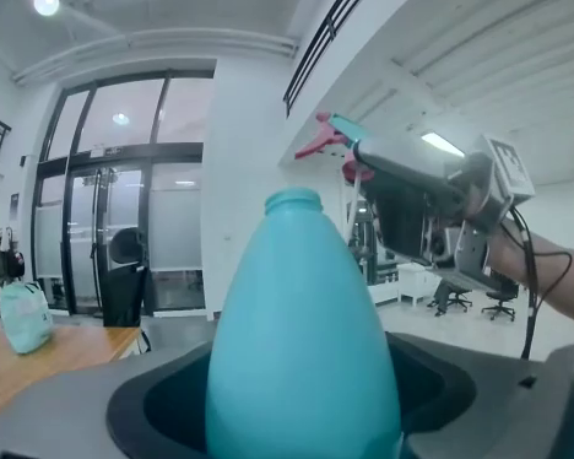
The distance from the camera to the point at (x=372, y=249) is 300 centimetres.
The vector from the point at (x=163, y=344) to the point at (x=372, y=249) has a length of 332 centimetres.
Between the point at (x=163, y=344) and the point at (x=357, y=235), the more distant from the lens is the point at (x=357, y=235).
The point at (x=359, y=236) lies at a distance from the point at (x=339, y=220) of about 45 centimetres.
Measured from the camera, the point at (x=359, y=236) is 300 centimetres away.
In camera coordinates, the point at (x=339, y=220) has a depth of 303 centimetres.
